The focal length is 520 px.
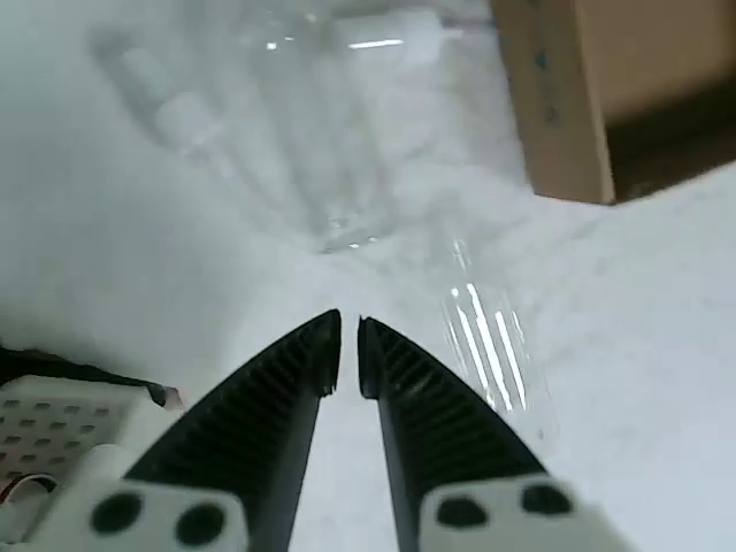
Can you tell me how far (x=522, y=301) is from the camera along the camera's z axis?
0.976ft

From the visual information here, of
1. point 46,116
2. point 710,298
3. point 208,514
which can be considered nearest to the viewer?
point 208,514

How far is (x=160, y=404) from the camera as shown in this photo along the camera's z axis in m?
0.237

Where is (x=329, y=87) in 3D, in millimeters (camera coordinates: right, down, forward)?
(-25, -91, 253)

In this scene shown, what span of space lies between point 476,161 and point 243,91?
124 mm

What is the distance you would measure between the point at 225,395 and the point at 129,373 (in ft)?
0.570

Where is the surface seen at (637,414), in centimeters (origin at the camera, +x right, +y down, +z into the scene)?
(16.2, 8.7, 32.8)

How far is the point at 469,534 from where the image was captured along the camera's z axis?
0.073 metres

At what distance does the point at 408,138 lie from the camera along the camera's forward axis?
267 mm

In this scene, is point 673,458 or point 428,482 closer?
point 428,482

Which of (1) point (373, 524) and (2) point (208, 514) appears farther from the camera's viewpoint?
(1) point (373, 524)

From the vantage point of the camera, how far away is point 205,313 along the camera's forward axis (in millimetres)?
255

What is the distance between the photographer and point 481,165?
0.917 feet

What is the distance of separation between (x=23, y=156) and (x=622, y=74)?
11.86 inches

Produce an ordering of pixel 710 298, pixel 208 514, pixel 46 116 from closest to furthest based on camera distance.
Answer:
pixel 208 514 → pixel 46 116 → pixel 710 298

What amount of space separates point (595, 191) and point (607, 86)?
0.281 ft

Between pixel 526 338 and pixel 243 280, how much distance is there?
16.3cm

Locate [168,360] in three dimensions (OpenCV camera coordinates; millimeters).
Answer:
(-103, 41, 254)

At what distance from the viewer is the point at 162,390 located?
24.6 centimetres

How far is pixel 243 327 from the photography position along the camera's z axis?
0.857 ft

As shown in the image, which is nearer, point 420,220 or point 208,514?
point 208,514

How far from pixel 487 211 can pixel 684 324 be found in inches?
5.98

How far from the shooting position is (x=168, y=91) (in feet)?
0.768
